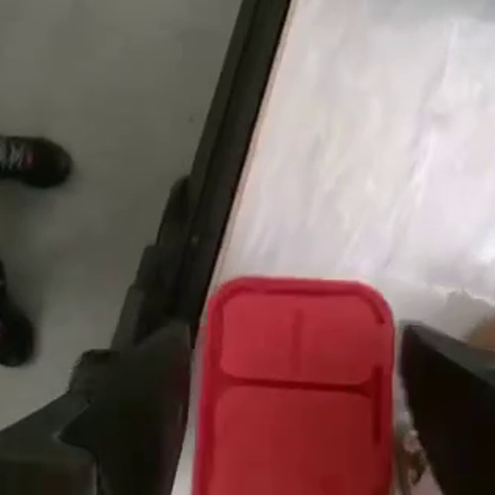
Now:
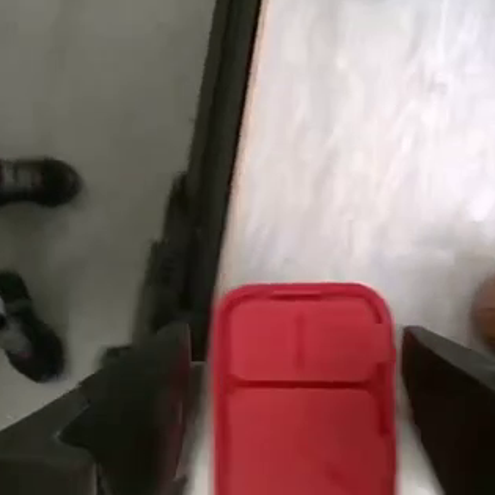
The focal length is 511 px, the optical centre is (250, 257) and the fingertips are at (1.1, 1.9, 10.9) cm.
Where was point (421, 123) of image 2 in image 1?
[437, 158]
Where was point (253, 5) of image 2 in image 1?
[278, 19]
